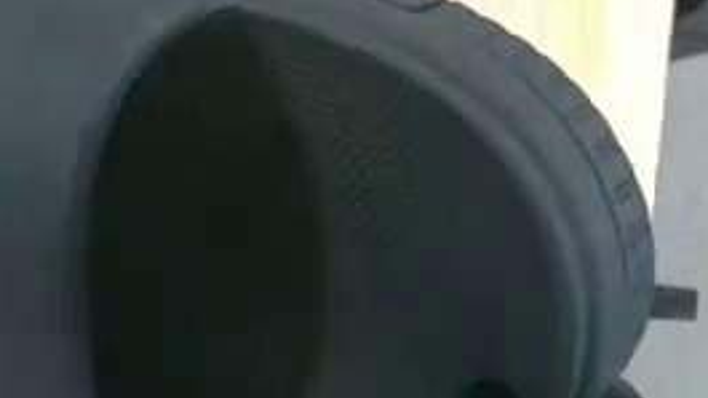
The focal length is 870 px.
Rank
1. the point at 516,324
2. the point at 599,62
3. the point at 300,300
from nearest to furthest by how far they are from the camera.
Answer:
the point at 516,324 → the point at 300,300 → the point at 599,62

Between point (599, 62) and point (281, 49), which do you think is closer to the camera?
point (281, 49)

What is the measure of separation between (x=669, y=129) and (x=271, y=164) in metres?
1.473

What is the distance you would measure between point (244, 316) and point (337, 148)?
2.8 cm

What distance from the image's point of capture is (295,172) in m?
0.107

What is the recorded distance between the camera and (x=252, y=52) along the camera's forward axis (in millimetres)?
103

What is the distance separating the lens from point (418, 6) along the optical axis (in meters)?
0.105

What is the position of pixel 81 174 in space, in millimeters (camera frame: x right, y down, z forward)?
(-28, -2, 94)

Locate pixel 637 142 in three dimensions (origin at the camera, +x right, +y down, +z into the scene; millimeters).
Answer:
(105, -21, 314)

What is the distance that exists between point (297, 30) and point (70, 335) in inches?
1.66

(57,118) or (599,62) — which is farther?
(599,62)

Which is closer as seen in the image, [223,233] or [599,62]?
[223,233]

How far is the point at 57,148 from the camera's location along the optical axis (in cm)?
9.4

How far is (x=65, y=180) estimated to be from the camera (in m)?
0.094

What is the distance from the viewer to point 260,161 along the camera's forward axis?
0.108 m

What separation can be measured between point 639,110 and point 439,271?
0.782 feet

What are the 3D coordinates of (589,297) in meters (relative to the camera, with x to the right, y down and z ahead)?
(0.025, 0.010, 0.088)

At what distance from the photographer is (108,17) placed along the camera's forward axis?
10.0 centimetres

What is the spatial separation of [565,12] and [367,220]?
225 millimetres

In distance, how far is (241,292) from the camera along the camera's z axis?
4.57 inches

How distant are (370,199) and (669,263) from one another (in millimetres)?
1476

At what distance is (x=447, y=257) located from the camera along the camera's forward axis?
9.8cm

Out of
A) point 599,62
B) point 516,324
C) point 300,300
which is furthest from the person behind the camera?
point 599,62
